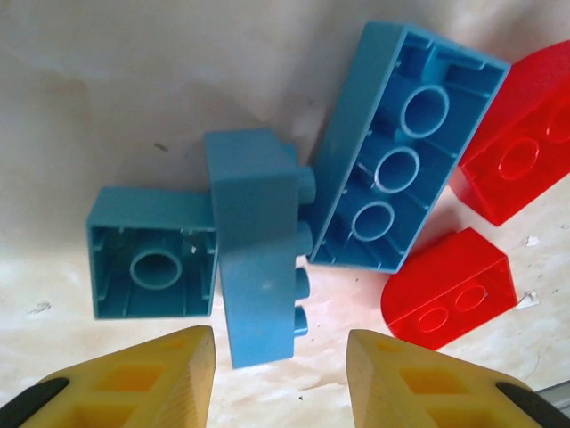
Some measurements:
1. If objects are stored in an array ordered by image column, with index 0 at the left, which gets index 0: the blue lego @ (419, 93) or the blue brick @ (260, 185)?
The blue brick.
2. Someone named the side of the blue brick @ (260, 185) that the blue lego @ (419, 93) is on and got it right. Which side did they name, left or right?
Right.
